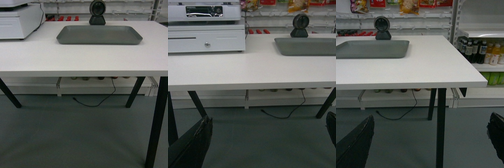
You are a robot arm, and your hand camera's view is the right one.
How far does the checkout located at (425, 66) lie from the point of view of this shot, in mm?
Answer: Roughly 522 millimetres.
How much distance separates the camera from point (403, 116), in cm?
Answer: It's 137.1 centimetres away.
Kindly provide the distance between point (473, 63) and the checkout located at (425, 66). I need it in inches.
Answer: Best guess: 40.5 inches.
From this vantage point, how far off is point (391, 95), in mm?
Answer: 1375 millimetres from the camera.
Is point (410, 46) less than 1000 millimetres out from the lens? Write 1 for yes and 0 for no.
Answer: 1
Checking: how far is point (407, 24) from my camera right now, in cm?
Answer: The camera is 145.8 centimetres from point (407, 24).
